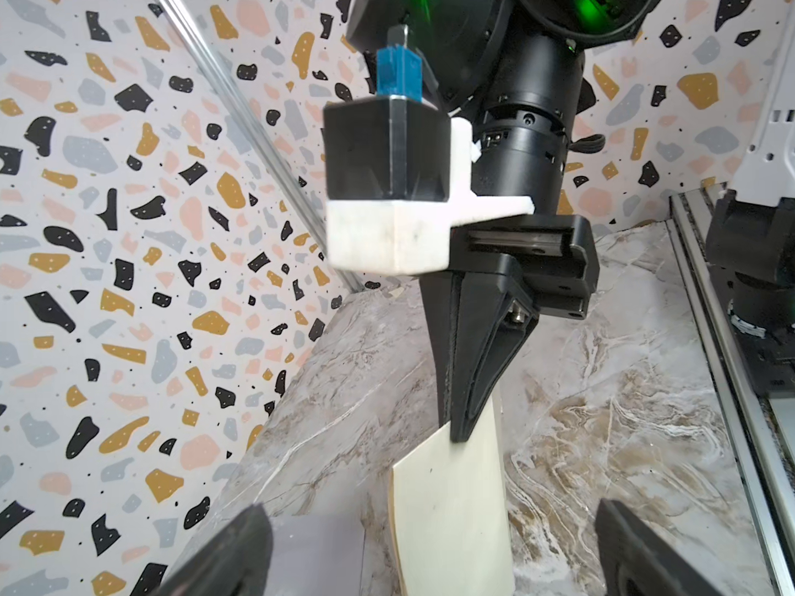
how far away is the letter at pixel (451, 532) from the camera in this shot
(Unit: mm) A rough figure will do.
184 millimeters
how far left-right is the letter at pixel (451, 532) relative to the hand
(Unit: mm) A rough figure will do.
Right: 10 millimeters
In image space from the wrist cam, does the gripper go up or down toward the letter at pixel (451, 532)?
Down
